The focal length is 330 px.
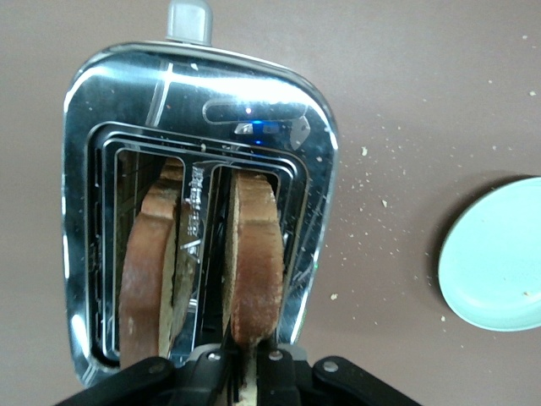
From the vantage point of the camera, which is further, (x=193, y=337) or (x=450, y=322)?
(x=450, y=322)

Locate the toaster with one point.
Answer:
(292,111)

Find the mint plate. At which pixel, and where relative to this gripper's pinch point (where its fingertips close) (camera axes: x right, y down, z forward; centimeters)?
(494, 258), offset (28.1, 0.1, 23.2)

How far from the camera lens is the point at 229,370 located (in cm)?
11.5

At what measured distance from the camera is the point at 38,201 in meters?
0.37

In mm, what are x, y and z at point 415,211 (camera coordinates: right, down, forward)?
(166, 6, 381)

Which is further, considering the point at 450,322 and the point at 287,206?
the point at 450,322

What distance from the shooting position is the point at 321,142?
17.3 centimetres

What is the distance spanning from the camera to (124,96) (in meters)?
0.16

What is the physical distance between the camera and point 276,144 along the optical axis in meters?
0.17

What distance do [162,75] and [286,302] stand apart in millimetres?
146

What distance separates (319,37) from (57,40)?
0.844 ft

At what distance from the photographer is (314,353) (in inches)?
17.58

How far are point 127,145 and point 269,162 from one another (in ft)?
0.25

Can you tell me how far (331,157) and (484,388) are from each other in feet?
1.62

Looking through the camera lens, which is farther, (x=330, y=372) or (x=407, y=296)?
(x=407, y=296)

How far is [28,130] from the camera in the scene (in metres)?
0.34

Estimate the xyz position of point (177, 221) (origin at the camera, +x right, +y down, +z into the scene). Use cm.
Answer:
(-5.4, 0.8, 18.5)

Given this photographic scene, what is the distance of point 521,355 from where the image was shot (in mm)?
451
